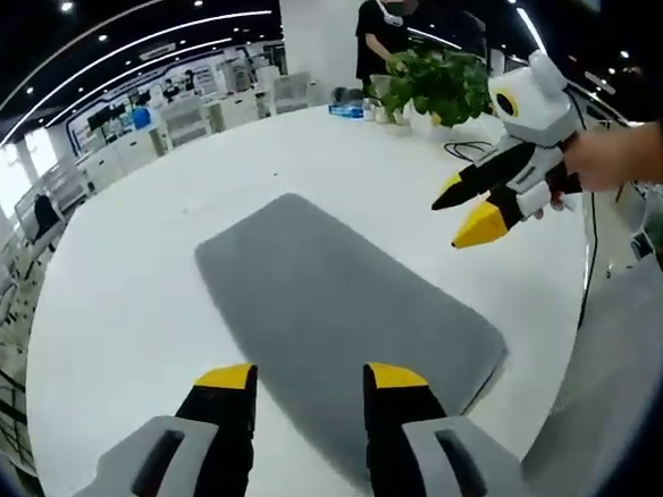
how far away is the white tabletop at pixel [124, 310] from the camera in this shot
About 238 mm.

From the camera's point of view, which is nearer: the spot at pixel [395, 194] or the spot at pixel [140, 160]?
The spot at pixel [395, 194].

Order the spot at pixel [268, 205] and the spot at pixel [477, 396] by distance to the camera: which is closest?
The spot at pixel [477, 396].

I want to know how far the spot at pixel [455, 170] is from the camera.
About 488 mm.

